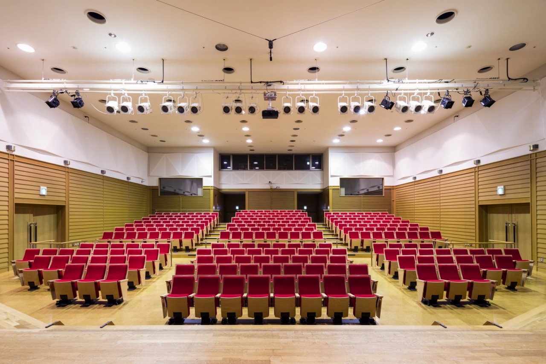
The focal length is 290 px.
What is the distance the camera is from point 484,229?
8.93 meters

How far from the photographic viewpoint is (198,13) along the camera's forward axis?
4.99 metres

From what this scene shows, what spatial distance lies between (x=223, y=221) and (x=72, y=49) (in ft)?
45.1

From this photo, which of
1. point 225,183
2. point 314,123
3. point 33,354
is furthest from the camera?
point 225,183

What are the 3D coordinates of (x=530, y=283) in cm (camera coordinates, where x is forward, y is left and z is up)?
(598, -528, -209)

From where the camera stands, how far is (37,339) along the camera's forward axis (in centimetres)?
305

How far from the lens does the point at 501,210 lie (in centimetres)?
838

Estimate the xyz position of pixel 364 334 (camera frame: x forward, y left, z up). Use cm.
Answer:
(320, -101, -167)

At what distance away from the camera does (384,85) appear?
664 centimetres

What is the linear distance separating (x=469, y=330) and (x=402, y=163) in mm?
12275

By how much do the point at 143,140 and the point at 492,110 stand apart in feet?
45.2

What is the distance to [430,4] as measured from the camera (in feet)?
15.7

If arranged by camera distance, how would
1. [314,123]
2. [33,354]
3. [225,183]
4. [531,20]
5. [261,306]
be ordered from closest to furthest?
[33,354]
[261,306]
[531,20]
[314,123]
[225,183]

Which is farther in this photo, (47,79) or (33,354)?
(47,79)

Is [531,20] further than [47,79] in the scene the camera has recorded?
No

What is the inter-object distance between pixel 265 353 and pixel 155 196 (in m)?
14.1

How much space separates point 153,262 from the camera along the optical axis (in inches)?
256

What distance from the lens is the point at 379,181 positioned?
615 inches

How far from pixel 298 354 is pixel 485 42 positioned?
676cm

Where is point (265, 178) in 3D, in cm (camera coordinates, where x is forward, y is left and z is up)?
(1697, 41, 22)

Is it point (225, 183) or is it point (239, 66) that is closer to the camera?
point (239, 66)

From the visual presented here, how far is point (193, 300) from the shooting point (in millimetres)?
4121

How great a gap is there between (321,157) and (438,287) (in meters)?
12.9
